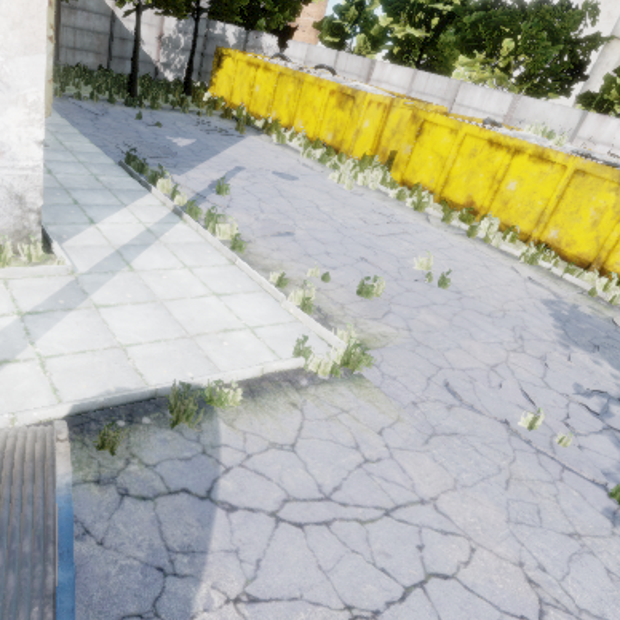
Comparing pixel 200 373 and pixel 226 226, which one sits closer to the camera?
pixel 200 373

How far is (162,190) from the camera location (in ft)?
39.0

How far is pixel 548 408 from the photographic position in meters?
8.02

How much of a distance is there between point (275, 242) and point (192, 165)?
5.50 m

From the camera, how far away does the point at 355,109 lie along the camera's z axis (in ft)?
68.1

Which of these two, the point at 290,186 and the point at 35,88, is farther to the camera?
the point at 290,186

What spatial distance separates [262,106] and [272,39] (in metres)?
11.5

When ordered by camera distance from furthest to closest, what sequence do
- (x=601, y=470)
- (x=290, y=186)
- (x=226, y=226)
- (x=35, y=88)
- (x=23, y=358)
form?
(x=290, y=186)
(x=226, y=226)
(x=601, y=470)
(x=35, y=88)
(x=23, y=358)

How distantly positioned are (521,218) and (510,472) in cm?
1183

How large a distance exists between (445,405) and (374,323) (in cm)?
207

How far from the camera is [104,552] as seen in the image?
3806mm

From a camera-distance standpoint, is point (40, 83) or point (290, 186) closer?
point (40, 83)

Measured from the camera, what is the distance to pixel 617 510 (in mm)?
6360

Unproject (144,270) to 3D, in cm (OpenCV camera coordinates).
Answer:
(-277, -65, 819)

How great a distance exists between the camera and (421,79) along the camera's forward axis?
27.2 m

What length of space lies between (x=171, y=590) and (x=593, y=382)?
307 inches

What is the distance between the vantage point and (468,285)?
1191cm

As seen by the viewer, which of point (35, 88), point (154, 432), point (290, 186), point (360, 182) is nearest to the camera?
point (154, 432)

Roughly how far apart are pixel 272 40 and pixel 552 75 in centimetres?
1668

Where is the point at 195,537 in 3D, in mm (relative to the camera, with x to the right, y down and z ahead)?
(-986, 1944, 4201)

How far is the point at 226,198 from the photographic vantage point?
1284cm

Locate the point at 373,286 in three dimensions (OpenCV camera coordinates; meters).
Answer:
(1.07, -0.40, 9.59)

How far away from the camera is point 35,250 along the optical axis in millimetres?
7325
